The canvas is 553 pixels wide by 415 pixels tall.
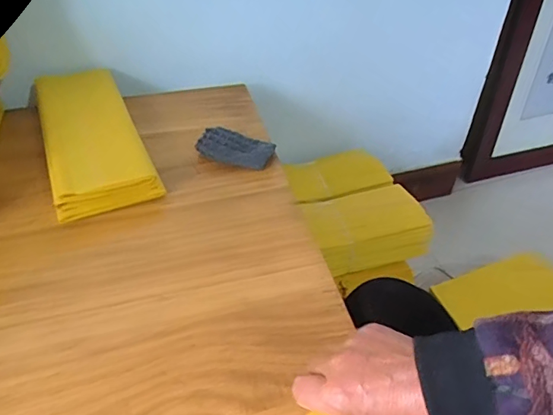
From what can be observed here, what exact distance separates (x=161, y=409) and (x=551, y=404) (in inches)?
11.75

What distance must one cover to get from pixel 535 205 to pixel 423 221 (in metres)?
0.870

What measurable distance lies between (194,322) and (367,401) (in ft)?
0.677

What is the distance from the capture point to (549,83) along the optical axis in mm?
1269

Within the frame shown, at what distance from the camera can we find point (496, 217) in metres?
1.513

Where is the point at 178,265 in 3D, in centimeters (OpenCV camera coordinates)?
(-11.1, 6.6, 53.6)

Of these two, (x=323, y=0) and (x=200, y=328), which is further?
(x=323, y=0)

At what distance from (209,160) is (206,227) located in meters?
0.121

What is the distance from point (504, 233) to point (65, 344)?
4.798 ft

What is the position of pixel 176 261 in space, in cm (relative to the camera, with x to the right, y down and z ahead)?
(-11.4, 6.2, 54.0)

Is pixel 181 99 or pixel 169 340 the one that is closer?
pixel 169 340

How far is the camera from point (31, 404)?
1.360ft

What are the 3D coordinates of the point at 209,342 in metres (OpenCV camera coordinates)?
(-0.065, 0.131, 0.459)

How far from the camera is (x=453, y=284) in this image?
3.215 feet

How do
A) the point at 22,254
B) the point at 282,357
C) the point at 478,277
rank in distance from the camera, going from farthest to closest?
the point at 478,277
the point at 22,254
the point at 282,357

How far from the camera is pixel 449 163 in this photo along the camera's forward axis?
4.090 ft

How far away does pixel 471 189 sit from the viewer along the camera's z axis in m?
1.402

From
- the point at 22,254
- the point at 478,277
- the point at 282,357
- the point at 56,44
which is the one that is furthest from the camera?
the point at 478,277

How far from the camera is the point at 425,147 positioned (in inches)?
48.67

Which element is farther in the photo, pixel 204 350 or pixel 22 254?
pixel 22 254

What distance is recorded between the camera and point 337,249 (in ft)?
2.817

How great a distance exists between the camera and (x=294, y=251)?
54.7 cm

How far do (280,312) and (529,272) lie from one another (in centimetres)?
75.0
